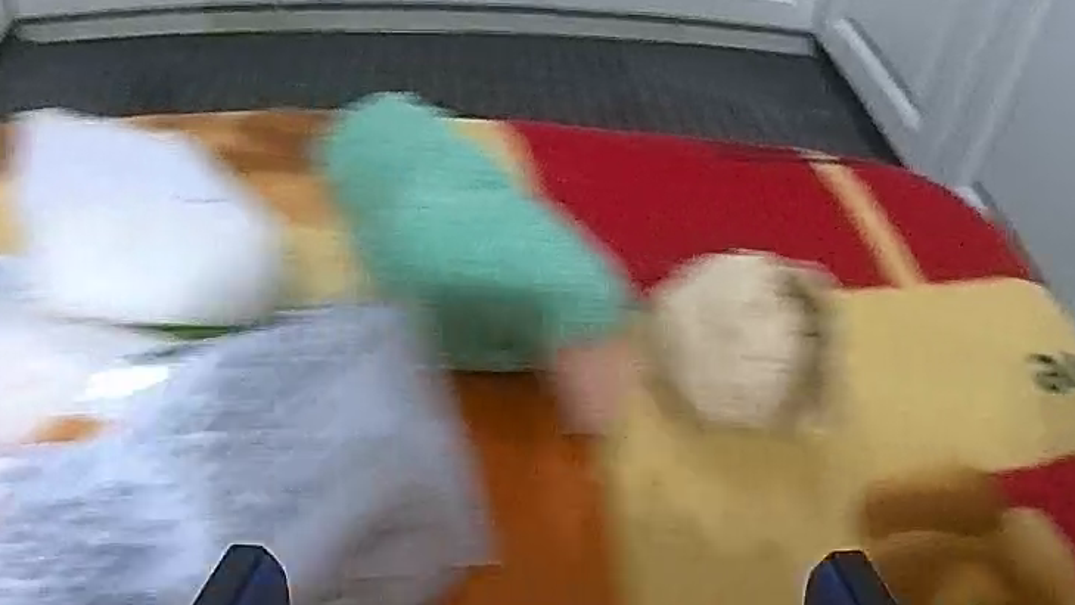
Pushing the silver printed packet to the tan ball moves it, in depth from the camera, farther
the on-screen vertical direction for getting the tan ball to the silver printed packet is down
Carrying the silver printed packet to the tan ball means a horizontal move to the right in the frame.
